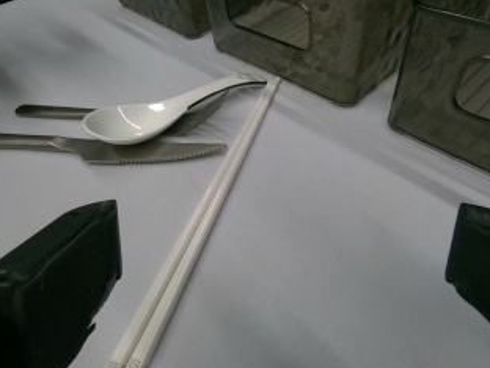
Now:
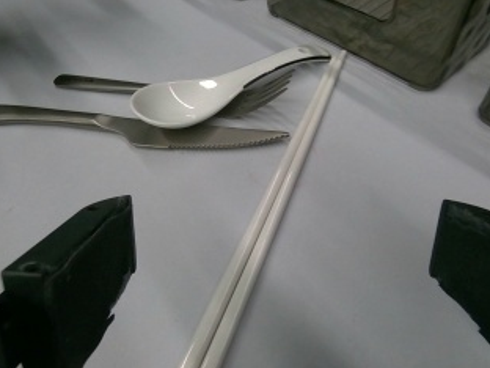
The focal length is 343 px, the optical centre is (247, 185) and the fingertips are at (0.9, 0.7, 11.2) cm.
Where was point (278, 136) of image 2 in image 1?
[217, 147]
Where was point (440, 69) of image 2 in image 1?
[355, 89]
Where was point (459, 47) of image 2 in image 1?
[367, 70]
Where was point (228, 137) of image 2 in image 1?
[173, 151]
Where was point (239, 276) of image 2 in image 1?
[176, 267]
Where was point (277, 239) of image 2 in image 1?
[212, 236]
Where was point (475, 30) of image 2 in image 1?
[378, 56]
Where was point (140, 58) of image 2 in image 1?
[99, 88]
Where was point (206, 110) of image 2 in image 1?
[153, 129]
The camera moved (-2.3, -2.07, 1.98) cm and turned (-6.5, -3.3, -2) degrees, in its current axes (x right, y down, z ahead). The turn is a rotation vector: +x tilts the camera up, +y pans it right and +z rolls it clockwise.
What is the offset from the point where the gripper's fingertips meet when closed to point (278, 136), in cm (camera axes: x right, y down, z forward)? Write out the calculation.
Same point in image 1: (217, 147)
Lens distortion: small
Without the rotation = (217, 147) rotated by (6.5, 3.3, 2) degrees = (239, 106)
Parallax in x = 239 − 278 = -39 px
Pixels from centre = 239 − 247 = -8 px
Depth = (focal length × move right − pixels from centre × move ahead) / parallax = (343 × (-2.3) − (-8) × 1.98) / (-39) = (-788.9 − (-15.84)) / (-39) = -773.06 / (-39) = 19.8 cm
Right of the camera = (x − centre x) × depth / focal length = (278 − 247) × 19.8 / 343 = 1.8 cm
Down from the camera = (y − centre y) × depth / focal length = (136 − 185) × 19.8 / 343 = -2.8 cm
Offset = (right, down, depth) − fingertips = (1.8, -2.8, 19.8) − (0.9, 0.7, 11.2) = (0.9, -3.5, 8.6) cm
Between the fingers? no
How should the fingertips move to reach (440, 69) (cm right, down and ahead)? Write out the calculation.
Same point in image 1: (355, 89)
Lens distortion: small
Without the rotation = (355, 89) rotated by (6.5, 3.3, 2) degrees = (386, 47)
Parallax in x = 386 − 440 = -54 px
Pixels from centre = 386 − 247 = 139 px
Depth = (focal length × move right − pixels from centre × move ahead) / parallax = (343 × (-2.3) − 139 × 1.98) / (-54) = (-788.9 − 275.22) / (-54) = -1064.12 / (-54) = 19.7 cm
Right of the camera = (x − centre x) × depth / focal length = (440 − 247) × 19.7 / 343 = 11.1 cm
Down from the camera = (y − centre y) × depth / focal length = (69 − 185) × 19.7 / 343 = -6.7 cm
Offset = (right, down, depth) − fingertips = (11.1, -6.7, 19.7) − (0.9, 0.7, 11.2) = (10.2, -7.4, 8.5) cm
Between the fingers? no
